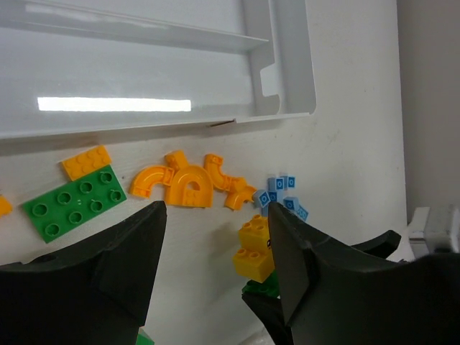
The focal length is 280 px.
Is it false that the green brick at [56, 212] is bigger than the yellow brick at [93, 159] in real life?
Answer:
no
Someone mistakenly called the smaller of these two the bigger one. Which did they call bigger, the green brick at [56, 212] or the yellow brick at [93, 159]?
Answer:
the yellow brick
Stitching this image onto the right end of a panorama, would the yellow brick at [93, 159] sit nearer the stitch line than the far edge?
Answer:
yes
